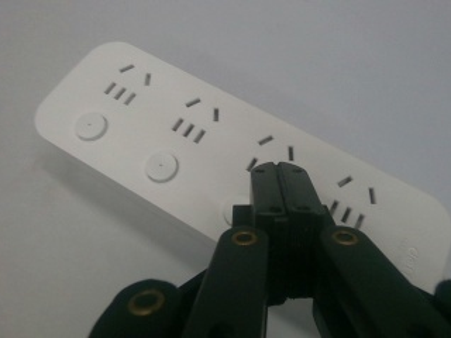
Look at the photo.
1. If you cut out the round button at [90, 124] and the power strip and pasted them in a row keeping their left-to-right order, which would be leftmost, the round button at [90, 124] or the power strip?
The round button.
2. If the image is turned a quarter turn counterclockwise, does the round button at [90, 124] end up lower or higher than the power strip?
Lower.
